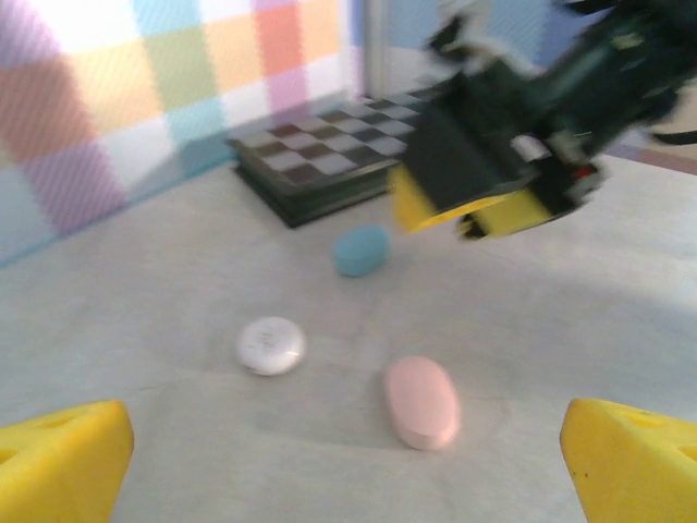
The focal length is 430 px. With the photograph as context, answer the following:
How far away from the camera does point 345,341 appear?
1.114 feet

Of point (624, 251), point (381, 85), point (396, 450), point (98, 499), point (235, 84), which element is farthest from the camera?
point (381, 85)

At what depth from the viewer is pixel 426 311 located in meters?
0.362

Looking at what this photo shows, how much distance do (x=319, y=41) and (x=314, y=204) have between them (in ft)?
1.295

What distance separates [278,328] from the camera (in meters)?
0.327

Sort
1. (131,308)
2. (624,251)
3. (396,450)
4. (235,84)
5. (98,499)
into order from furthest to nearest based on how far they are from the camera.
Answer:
1. (235,84)
2. (624,251)
3. (131,308)
4. (396,450)
5. (98,499)

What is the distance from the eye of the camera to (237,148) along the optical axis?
538 mm

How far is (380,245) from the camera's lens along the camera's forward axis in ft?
1.307

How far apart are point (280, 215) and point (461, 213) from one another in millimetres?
289

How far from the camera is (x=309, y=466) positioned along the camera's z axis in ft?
0.862

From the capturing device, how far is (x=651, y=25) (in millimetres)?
199

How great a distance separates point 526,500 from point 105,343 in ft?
1.072

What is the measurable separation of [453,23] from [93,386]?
0.354 metres

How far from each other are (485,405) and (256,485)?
0.157 meters

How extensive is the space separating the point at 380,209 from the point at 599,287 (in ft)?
0.758

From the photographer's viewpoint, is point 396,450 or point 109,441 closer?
point 109,441

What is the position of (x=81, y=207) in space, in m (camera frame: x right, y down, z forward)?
(-0.313, -0.066, 0.509)

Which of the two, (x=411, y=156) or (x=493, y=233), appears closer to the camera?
(x=411, y=156)

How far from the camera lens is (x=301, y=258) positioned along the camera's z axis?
42.5 centimetres

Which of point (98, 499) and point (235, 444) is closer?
point (98, 499)

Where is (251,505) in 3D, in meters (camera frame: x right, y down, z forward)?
(-0.053, 0.141, 0.247)

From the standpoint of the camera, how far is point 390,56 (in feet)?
2.621

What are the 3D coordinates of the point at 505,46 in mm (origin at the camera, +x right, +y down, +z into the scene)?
(256, -338, 663)
